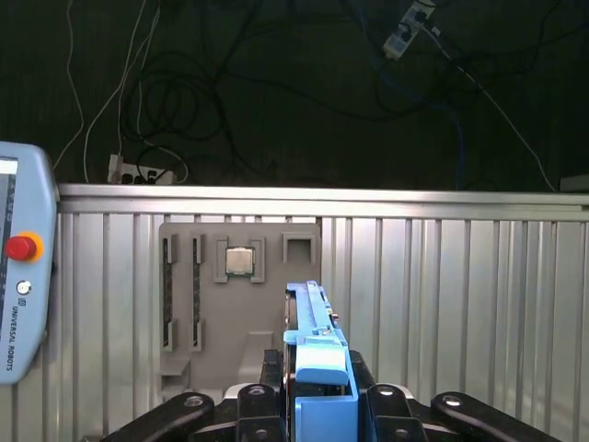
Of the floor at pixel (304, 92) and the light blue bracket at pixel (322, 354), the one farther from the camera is the floor.
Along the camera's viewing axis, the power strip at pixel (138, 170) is 50.1 inches out.
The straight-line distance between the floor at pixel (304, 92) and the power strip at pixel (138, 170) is 25.5 inches.
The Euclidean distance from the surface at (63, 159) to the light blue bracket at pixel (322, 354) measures 57.8 inches.
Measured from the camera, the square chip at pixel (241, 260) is 18.0 inches away.
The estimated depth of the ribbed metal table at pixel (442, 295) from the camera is 19.1 inches.
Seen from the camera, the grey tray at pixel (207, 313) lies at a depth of 18.5 inches.
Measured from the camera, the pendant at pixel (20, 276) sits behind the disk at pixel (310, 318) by 10.3 inches.
